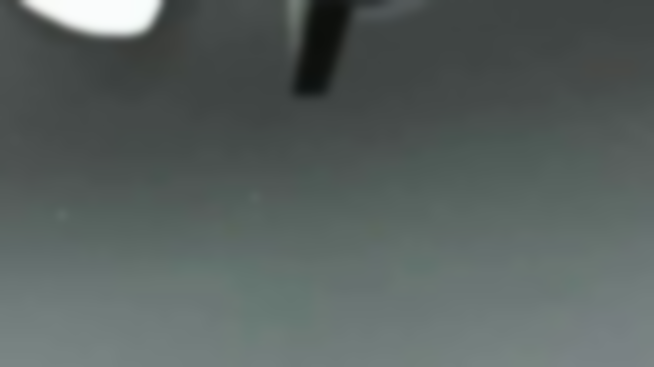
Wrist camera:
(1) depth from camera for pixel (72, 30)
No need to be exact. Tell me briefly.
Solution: Close to 53 cm.
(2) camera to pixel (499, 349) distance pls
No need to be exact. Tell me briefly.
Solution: 51 cm or so.
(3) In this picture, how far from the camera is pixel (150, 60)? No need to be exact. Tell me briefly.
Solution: Close to 54 cm.
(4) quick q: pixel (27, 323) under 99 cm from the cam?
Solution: Yes
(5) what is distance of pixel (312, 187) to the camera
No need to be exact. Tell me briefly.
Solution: About 53 cm.
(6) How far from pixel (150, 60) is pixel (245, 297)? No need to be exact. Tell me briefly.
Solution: Close to 17 cm.
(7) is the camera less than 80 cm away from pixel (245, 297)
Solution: Yes
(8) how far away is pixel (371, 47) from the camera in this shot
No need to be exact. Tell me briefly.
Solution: The camera is 56 cm from pixel (371, 47).
